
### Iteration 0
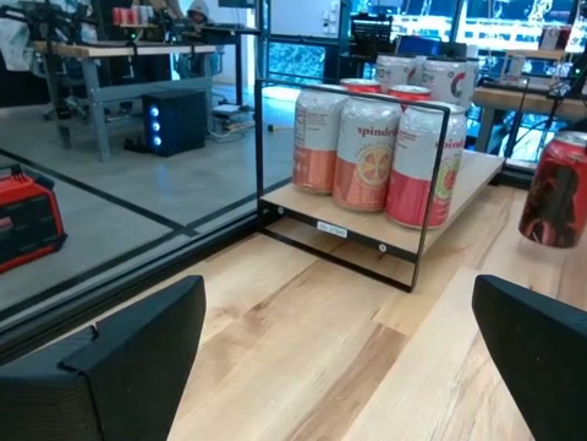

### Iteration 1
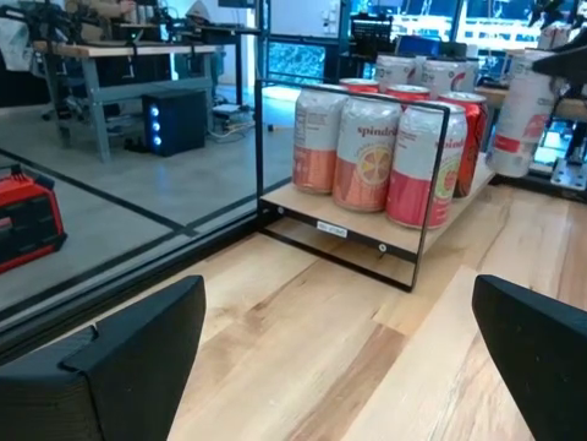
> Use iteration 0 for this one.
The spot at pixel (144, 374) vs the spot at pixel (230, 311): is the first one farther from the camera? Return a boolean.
False
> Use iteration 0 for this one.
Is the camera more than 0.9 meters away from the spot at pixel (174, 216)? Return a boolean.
True
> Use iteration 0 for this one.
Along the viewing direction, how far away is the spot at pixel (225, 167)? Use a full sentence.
The depth at the spot at pixel (225, 167) is 2.97 meters.
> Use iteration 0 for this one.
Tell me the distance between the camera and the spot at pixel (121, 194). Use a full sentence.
In camera coordinates, the spot at pixel (121, 194) has a depth of 2.50 meters.
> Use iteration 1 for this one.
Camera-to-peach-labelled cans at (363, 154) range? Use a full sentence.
From where the picture was taken, the peach-labelled cans at (363, 154) are about 0.40 meters away.
